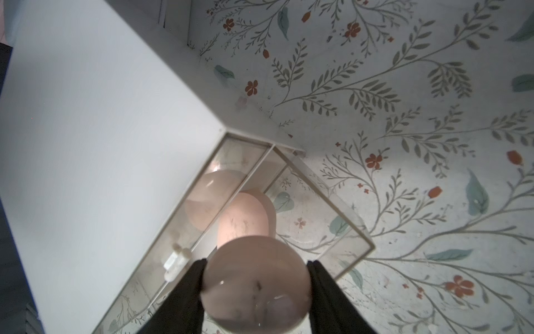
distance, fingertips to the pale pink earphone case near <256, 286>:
2 cm
